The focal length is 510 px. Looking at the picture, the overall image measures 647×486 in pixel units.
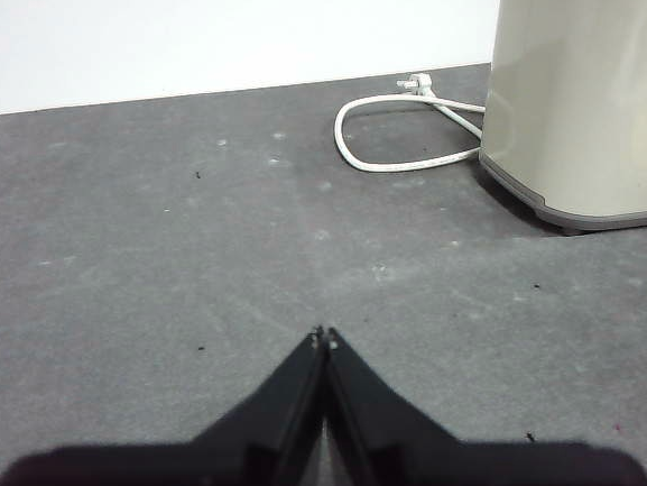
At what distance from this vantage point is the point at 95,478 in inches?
2.08

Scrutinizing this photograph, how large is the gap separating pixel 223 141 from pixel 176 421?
1.246ft

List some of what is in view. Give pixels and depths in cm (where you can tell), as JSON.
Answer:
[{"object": "toaster", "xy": [585, 95], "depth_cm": 32.5}, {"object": "white cord", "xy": [397, 167]}]

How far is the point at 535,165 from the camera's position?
374 millimetres

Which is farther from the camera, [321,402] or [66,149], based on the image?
[66,149]

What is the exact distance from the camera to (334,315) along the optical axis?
0.323 metres

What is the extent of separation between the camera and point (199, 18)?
68.8 cm

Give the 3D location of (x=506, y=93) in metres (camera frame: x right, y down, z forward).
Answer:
(0.142, -0.116, 0.397)

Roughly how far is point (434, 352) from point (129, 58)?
23.86 inches

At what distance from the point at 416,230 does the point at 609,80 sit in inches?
6.38

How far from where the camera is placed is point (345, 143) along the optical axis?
0.561 m

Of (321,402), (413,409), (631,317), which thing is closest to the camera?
(413,409)

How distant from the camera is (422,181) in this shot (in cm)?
47.4

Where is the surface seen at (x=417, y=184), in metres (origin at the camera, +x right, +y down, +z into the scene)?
(0.087, -0.054, 0.468)

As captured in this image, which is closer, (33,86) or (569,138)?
(569,138)

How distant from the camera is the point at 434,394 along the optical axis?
0.879ft

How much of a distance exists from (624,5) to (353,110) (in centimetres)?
38.4

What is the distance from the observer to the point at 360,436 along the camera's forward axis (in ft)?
0.263
